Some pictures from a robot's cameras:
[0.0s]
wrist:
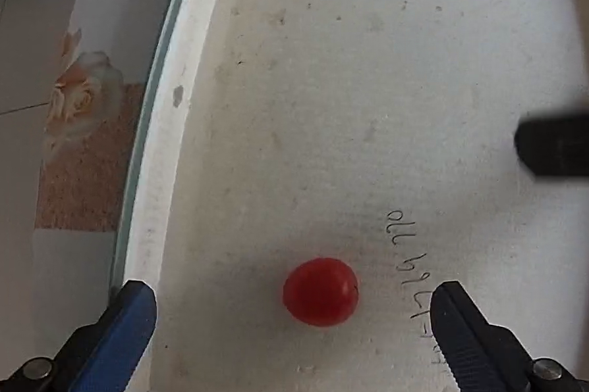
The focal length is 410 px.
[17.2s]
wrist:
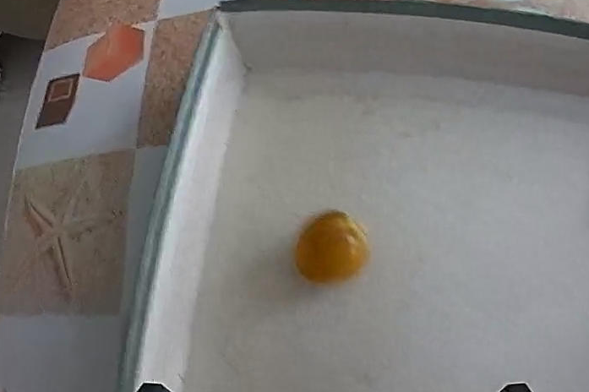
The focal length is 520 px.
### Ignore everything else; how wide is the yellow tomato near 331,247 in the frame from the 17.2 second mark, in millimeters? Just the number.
22

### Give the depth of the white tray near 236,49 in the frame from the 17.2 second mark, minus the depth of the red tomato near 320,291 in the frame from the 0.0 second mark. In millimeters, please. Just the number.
46

